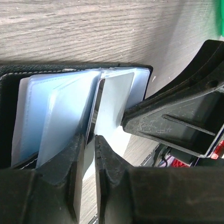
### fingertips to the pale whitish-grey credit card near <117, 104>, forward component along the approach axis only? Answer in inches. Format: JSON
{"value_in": 1}

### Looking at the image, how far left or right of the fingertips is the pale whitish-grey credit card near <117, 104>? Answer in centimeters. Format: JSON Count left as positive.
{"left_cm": -2}

